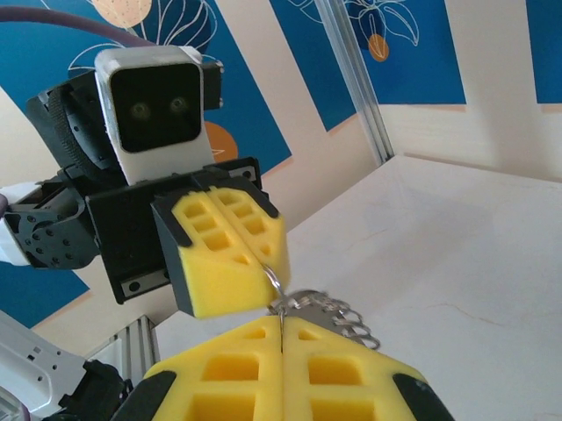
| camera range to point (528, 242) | 486 mm |
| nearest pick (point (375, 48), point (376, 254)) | Point (376, 254) |
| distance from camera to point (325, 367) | 72 mm |
